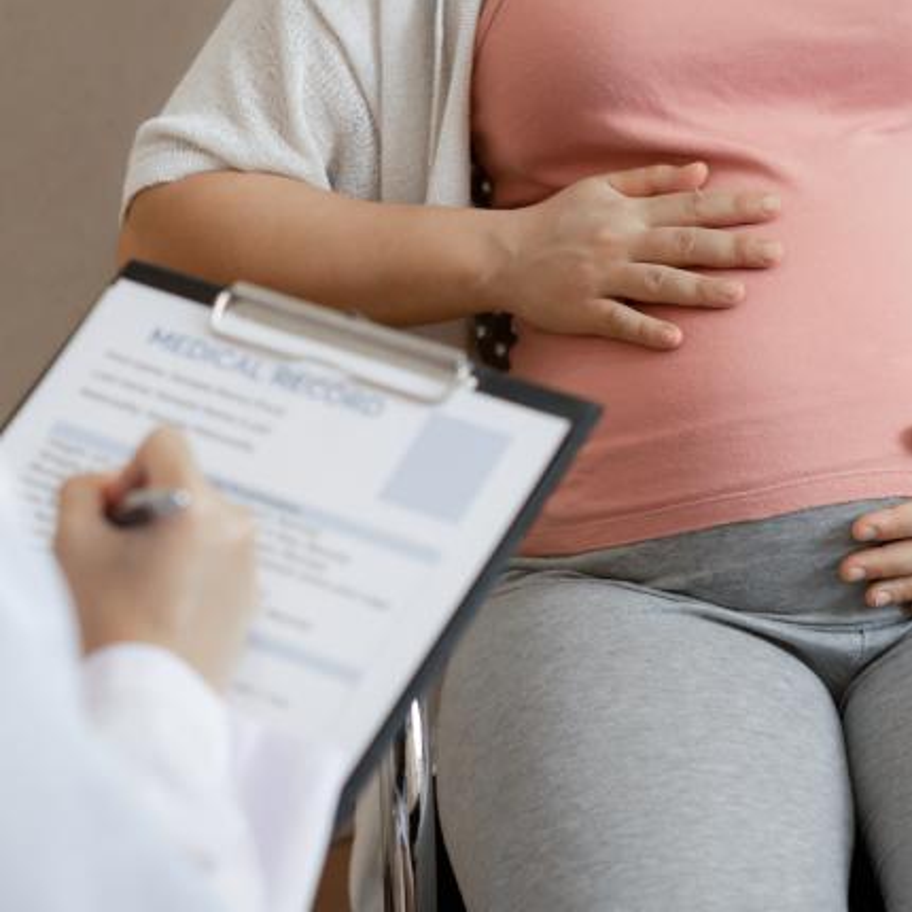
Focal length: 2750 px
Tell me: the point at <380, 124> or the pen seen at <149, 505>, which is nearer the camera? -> The pen seen at <149, 505> is nearer.
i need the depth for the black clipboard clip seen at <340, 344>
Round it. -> Looks like 119 centimetres.
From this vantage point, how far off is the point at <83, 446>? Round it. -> 119 centimetres from the camera.
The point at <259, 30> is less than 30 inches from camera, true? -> no
